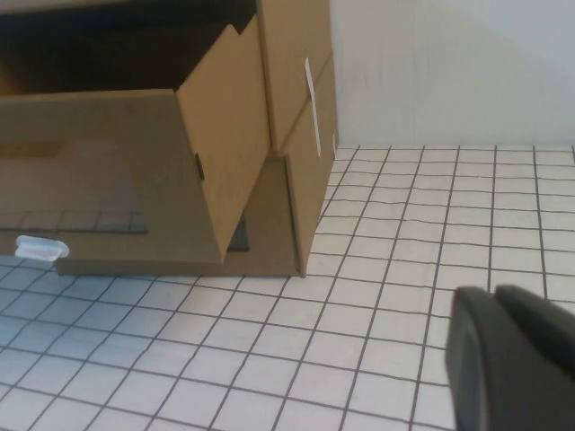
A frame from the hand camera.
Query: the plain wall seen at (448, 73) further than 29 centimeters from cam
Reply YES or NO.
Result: YES.
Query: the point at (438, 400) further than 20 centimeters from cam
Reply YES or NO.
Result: YES.
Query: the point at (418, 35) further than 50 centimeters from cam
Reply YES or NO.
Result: YES.
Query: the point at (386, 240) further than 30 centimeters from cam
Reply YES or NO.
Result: YES.
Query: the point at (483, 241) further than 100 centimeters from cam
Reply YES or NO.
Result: NO.
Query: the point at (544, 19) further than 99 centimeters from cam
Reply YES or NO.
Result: NO.
